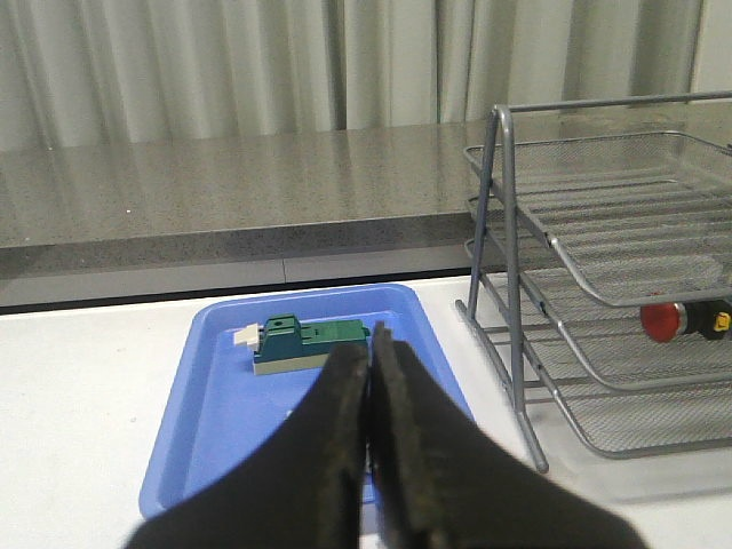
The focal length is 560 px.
Input: Depth of the surface at <402, 238> from the viewer?
1. 0.751 m
2. 0.166 m
3. 0.353 m
4. 1.599 m
Output: 1
Input: Compute the norm of the vector from the surface at <81, 352> to the surface at <684, 146>.
1. 2.289 m
2. 0.731 m
3. 1.294 m
4. 4.051 m
Output: 2
Input: Find the distance between the surface at <419, 97> and the camera.
1. 0.613 m
2. 1.281 m
Output: 2
